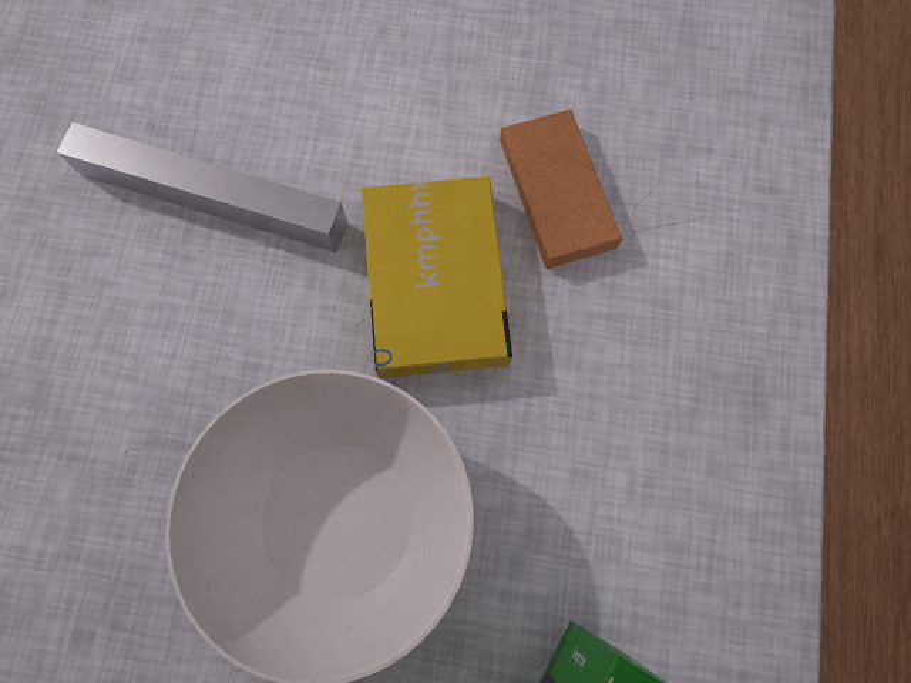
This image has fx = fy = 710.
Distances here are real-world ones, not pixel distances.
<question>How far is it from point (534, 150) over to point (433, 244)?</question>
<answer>70mm</answer>
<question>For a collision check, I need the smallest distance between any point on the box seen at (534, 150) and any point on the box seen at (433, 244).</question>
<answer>14mm</answer>
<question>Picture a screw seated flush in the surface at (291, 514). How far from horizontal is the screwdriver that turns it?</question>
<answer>90°</answer>
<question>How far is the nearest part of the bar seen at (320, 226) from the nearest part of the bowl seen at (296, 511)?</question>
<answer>70mm</answer>
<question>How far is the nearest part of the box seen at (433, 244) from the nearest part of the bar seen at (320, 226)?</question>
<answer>9mm</answer>
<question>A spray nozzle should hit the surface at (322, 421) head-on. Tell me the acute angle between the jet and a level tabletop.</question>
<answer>45°</answer>
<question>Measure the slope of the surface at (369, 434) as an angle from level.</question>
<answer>41°</answer>
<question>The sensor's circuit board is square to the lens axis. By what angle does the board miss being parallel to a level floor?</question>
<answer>15°</answer>
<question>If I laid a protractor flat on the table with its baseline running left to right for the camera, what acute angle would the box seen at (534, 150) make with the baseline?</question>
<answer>73°</answer>
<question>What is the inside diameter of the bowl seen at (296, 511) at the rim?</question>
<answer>111mm</answer>
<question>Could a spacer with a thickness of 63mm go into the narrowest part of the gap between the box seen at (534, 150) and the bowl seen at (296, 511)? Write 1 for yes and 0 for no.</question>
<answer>1</answer>
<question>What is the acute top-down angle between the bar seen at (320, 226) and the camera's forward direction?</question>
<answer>73°</answer>
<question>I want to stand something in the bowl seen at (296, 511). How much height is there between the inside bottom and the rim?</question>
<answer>39mm</answer>
